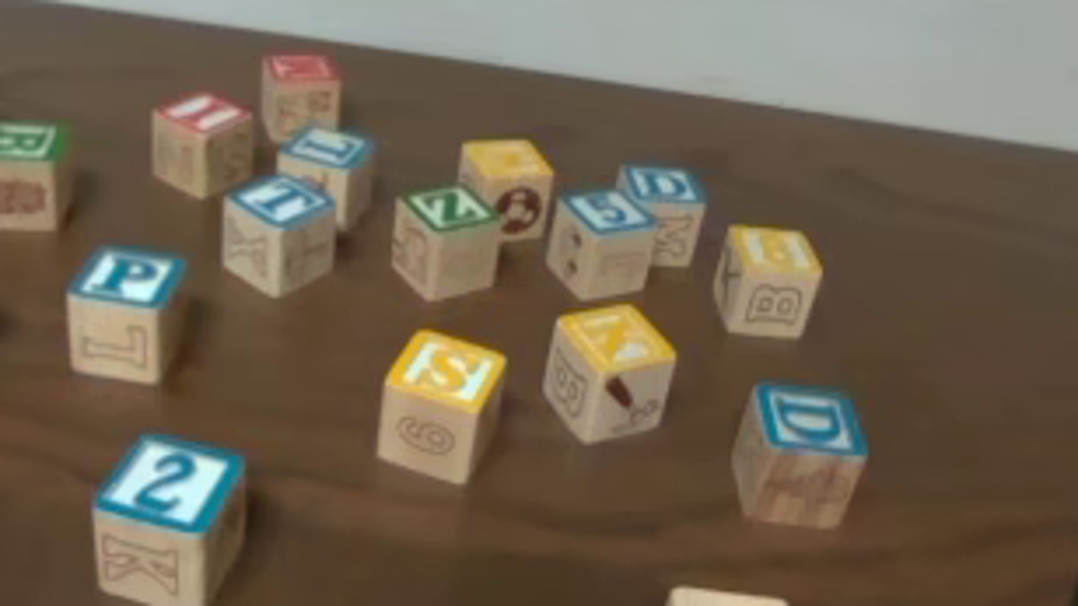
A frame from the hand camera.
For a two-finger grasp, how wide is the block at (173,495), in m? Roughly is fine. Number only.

0.04

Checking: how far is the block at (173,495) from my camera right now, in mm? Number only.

283

